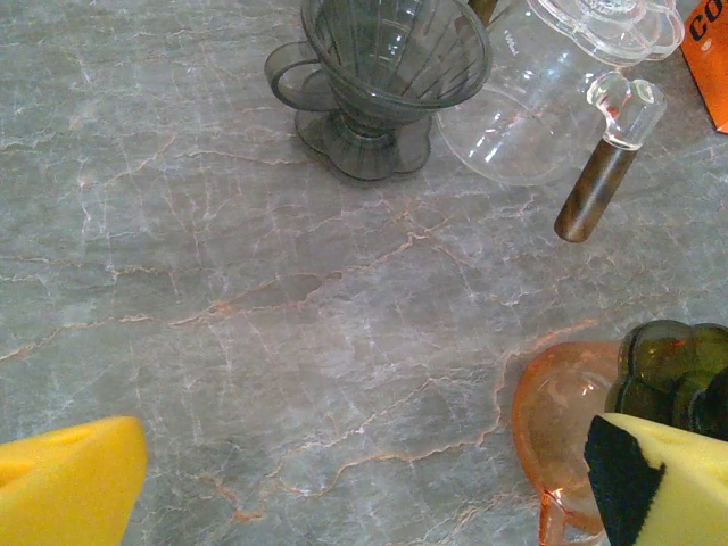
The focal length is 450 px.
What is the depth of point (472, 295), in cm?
28.1
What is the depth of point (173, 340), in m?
0.23
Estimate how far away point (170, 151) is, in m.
0.27
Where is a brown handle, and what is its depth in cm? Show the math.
Pixel: (610, 162)
Opposite edges: (566, 240), (617, 148)
Apparent size = √((617 - 566)² + (240 - 148)²) = 105 px
Real size ≈ 5.9 cm
Depth = focal length × real size / apparent size = 450 × 5.9 / 105 = 25.3 cm
